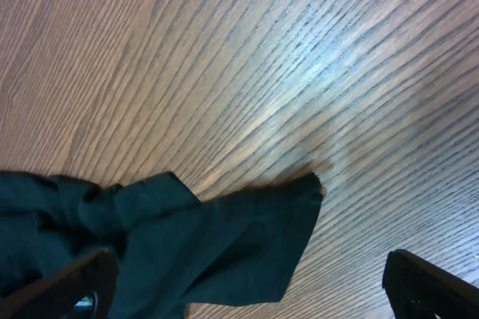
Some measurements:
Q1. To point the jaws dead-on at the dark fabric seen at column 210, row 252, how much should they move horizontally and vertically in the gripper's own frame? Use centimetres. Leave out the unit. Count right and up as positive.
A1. -3.2, -9.2

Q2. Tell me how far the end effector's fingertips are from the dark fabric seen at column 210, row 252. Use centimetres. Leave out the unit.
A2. 14.4

